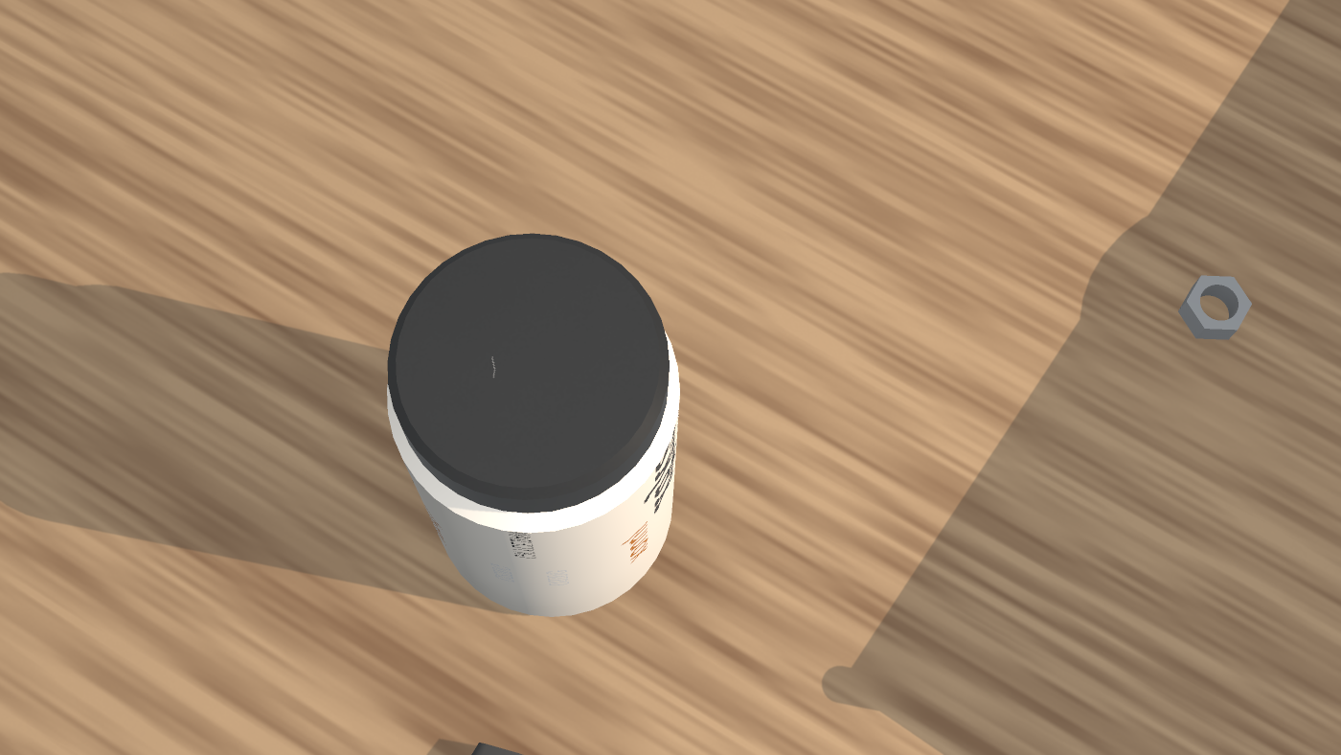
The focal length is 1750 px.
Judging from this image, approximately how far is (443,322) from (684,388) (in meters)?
0.134

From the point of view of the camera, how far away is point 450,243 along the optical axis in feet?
1.647

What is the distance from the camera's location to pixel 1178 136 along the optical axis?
0.517m

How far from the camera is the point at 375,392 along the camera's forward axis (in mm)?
487

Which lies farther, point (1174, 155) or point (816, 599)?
point (1174, 155)

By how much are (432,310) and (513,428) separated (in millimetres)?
31

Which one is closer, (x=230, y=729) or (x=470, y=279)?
(x=470, y=279)

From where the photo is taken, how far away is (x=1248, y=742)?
46.0 centimetres

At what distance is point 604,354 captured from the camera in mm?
364

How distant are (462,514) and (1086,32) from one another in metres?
0.266

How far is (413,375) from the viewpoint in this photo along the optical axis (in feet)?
1.188

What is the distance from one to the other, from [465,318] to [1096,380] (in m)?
0.206

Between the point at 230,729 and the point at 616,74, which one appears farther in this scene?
the point at 616,74

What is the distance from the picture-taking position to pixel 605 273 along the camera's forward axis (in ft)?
1.214

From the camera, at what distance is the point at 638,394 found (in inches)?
14.23

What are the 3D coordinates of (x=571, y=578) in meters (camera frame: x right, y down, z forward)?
(-0.024, 0.048, 0.420)

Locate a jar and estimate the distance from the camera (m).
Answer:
[538, 420], 0.359 m

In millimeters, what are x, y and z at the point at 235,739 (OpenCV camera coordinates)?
(-114, 95, 457)
